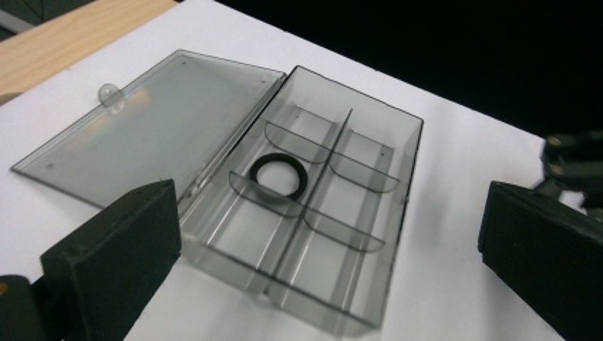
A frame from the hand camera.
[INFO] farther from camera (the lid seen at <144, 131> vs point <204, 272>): The lid seen at <144, 131>
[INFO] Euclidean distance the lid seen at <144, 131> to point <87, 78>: 8.3 centimeters
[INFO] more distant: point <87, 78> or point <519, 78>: Point <519, 78>
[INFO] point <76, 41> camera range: 33.0 centimeters
